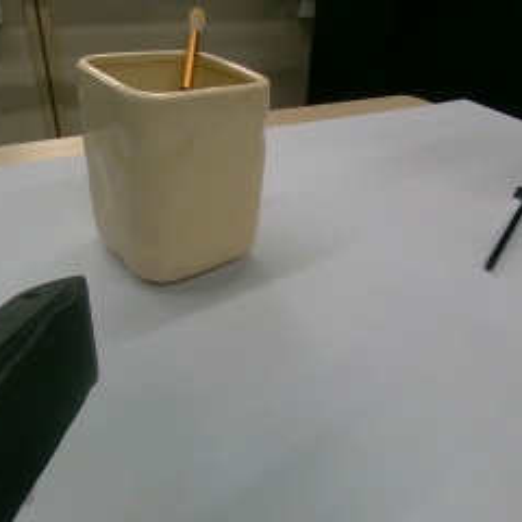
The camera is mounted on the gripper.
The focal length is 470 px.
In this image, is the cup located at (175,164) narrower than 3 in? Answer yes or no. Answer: No.
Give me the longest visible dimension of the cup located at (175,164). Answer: 13.8 cm.
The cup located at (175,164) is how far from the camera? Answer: 22.8 cm.
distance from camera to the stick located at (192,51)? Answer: 27.8 cm.
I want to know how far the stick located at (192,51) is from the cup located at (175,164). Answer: 9.3 cm.
